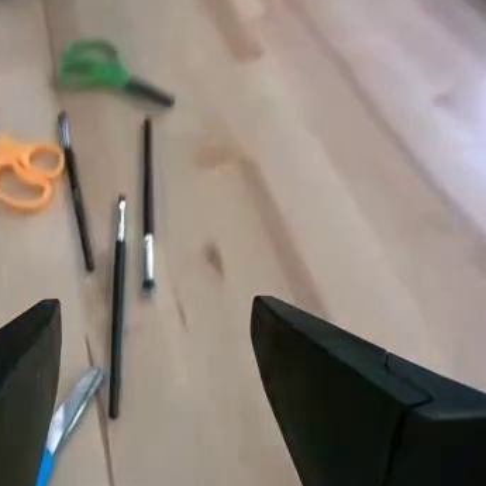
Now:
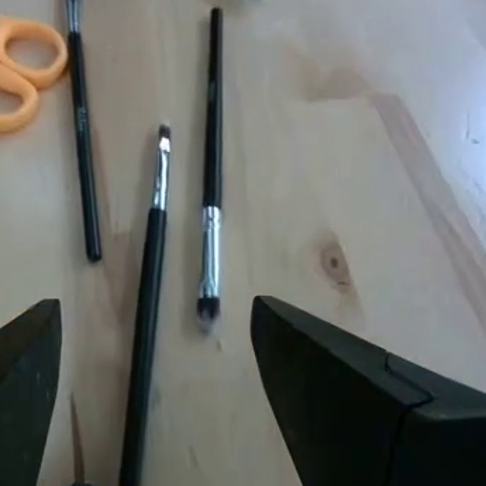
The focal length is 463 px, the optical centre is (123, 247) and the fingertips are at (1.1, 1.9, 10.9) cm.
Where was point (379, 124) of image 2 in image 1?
[242, 176]
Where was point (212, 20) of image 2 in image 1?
[145, 127]
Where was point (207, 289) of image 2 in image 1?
[147, 276]
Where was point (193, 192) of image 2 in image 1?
[139, 228]
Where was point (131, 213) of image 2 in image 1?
[106, 243]
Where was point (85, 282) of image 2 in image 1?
[87, 282]
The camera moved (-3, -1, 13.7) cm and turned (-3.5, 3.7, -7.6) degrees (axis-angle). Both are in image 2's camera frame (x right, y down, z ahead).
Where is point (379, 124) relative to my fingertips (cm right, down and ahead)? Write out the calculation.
In image 1: (242, 176)
Lens distortion: small
With the camera's turn undone = (242, 176) rotated by (3.5, -3.7, 7.6) degrees = (222, 163)
Parallax in x = 222 - 379 = -157 px
Pixels from centre = 222 - 123 = 99 px
Depth = (focal length * move right - pixels from centre * move ahead) / parallax = (463 * (-3) - 99 * 13.7) / (-157) = (-1389 - 1356.3) / (-157) = -2745.3 / (-157) = 17.5 cm
Right of the camera = (x - centre x) * depth / focal length = (379 - 123) * 17.5 / 463 = 9.7 cm
Down from the camera = (y - centre y) * depth / focal length = (124 - 247) * 17.5 / 463 = -4.6 cm
Offset = (right, down, depth) - fingertips = (9.7, -4.6, 17.5) - (1.1, 1.9, 10.9) = (8.6, -6.5, 6.6) cm
Is that point where the fingertips would close? no
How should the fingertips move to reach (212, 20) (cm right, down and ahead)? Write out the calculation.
In image 1: (145, 127)
Lens distortion: small
With the camera's turn undone = (145, 127) rotated by (3.5, -3.7, 7.6) degrees = (133, 99)
Parallax in x = 133 - 212 = -79 px
Pixels from centre = 133 - 123 = 10 px
Depth = (focal length * move right - pixels from centre * move ahead) / parallax = (463 * (-3) - 10 * 13.7) / (-79) = (-1389 - 137) / (-79) = -1526 / (-79) = 19.3 cm
Right of the camera = (x - centre x) * depth / focal length = (212 - 123) * 19.3 / 463 = 3.7 cm
Down from the camera = (y - centre y) * depth / focal length = (20 - 247) * 19.3 / 463 = -9.5 cm
Offset = (right, down, depth) - fingertips = (3.7, -9.5, 19.3) - (1.1, 1.9, 10.9) = (2.6, -11.4, 8.4) cm
Is that point where the fingertips would close? no
